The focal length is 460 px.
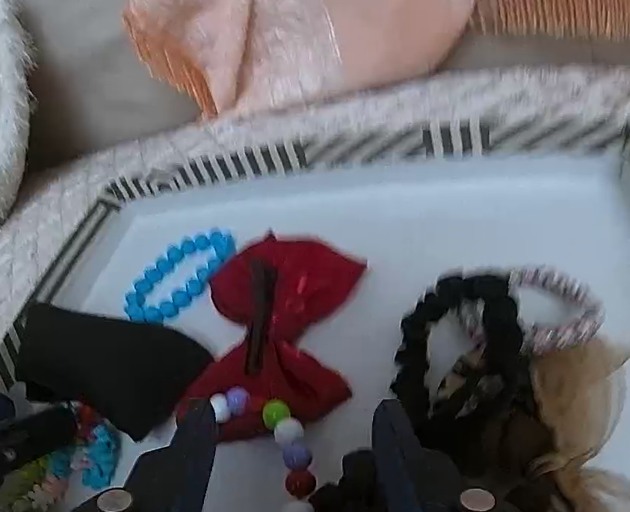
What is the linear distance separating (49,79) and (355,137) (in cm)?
44.0

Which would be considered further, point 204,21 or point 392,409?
point 204,21

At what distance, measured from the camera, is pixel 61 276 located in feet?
0.839

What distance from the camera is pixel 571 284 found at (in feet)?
0.519

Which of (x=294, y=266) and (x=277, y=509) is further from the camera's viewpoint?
(x=294, y=266)

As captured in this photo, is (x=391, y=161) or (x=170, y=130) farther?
(x=170, y=130)

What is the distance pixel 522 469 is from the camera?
111mm

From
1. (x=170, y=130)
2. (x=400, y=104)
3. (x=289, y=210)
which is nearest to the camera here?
(x=289, y=210)

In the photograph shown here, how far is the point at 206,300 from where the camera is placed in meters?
0.229

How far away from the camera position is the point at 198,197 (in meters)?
0.281

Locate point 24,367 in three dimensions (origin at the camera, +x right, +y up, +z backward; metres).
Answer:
(-0.150, -0.055, -0.199)

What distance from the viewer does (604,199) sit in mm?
191

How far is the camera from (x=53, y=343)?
200 millimetres

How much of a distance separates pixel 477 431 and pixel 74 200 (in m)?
0.406

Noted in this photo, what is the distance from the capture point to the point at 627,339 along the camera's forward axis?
0.143 metres

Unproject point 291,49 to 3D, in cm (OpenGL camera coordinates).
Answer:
(-1.7, 17.2, -35.6)

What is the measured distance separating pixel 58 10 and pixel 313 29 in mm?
309

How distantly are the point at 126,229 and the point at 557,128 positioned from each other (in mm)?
268

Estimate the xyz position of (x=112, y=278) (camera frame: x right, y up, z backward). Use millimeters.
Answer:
(-126, -13, -269)

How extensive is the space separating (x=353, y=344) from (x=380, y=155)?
4.13 inches

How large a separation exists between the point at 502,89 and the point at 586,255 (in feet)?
0.579

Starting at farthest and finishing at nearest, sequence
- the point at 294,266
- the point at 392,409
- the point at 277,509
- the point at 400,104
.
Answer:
the point at 400,104, the point at 294,266, the point at 277,509, the point at 392,409

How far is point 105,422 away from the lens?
0.607ft
